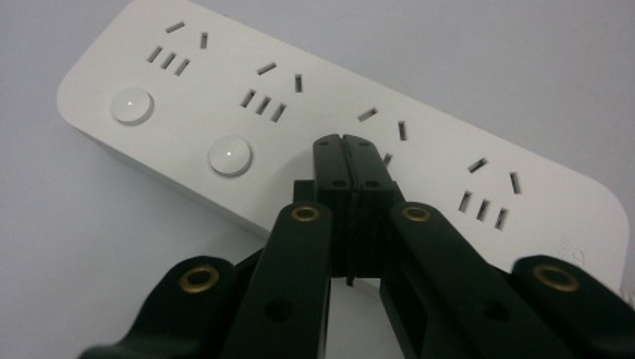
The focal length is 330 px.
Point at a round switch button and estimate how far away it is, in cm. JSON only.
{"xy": [231, 154], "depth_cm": 11.1}
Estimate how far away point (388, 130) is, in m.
0.116
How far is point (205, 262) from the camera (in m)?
0.065
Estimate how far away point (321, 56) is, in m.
0.164
